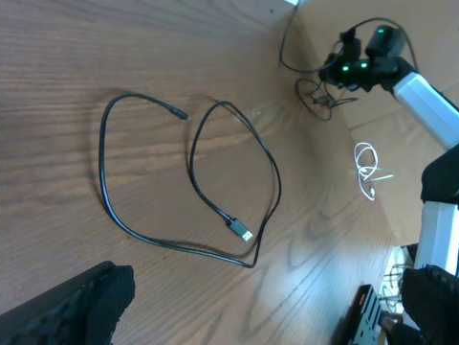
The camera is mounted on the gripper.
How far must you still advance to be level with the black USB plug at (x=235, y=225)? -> 11.0 in
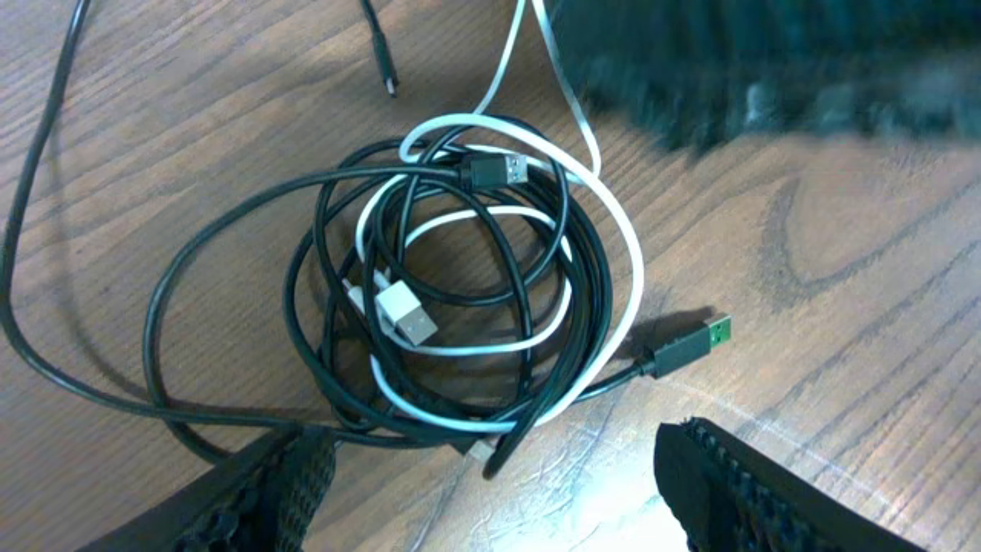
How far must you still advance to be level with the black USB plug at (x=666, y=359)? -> 3.7 in
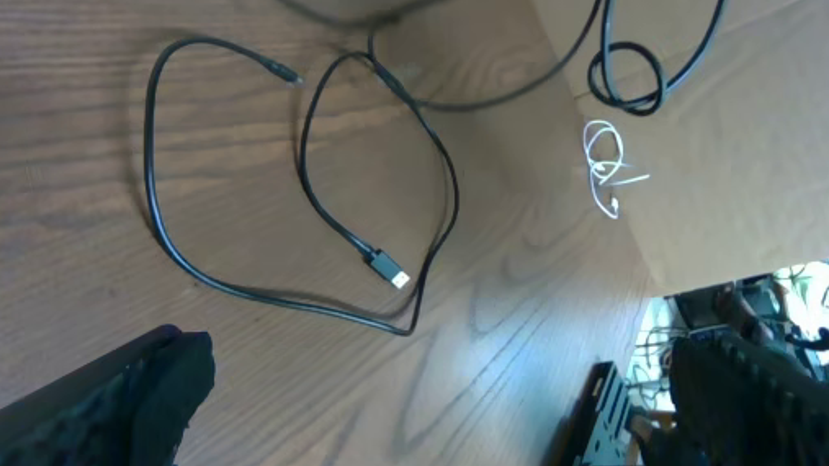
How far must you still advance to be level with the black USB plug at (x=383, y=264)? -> 11.1 in
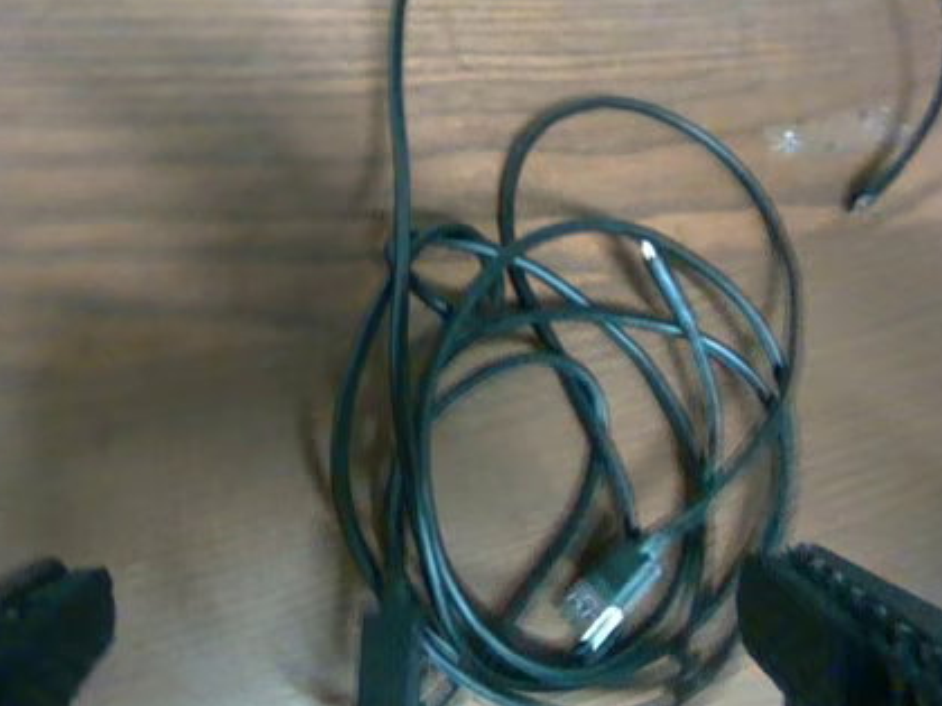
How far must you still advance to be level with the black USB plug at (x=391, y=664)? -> 1.7 in
